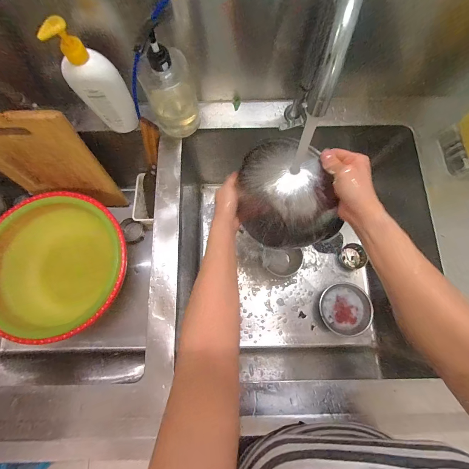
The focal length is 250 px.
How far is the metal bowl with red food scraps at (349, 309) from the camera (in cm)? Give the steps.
Edge pixels: (318, 308), (373, 308)
Physical size ≈ 15.1 cm
Size in the image = 373 - 318 = 55 px
Depth = focal length * physical size / size in the image = 250 * 15.1 / 55 = 68.6 cm
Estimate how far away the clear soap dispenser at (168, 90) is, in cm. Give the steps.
Edge pixels: (151, 30), (183, 138)
Physical size ≈ 21.3 cm
Size in the image = sqrt((183 - 151)^2 + (138 - 30)^2) = 113 px
Depth = focal length * physical size / size in the image = 250 * 21.3 / 113 = 47.1 cm
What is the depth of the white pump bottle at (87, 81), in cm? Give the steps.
Edge pixels: (41, 24), (138, 125)
Physical size ≈ 24.5 cm
Size in the image = sqrt((138 - 41)^2 + (125 - 24)^2) = 140 px
Depth = focal length * physical size / size in the image = 250 * 24.5 / 140 = 43.8 cm
